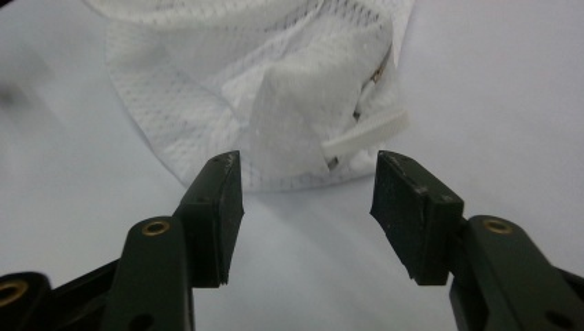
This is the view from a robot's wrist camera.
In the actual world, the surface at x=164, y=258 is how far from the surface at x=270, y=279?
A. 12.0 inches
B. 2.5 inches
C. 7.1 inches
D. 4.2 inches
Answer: D
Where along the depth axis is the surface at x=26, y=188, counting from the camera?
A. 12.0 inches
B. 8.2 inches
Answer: B
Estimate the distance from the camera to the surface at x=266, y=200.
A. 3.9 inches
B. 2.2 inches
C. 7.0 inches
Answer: C
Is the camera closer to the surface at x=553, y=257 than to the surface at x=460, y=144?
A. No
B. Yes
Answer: B
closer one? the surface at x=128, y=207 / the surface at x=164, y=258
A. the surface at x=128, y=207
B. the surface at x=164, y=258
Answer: B
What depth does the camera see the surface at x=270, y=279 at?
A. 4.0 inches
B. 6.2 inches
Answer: B
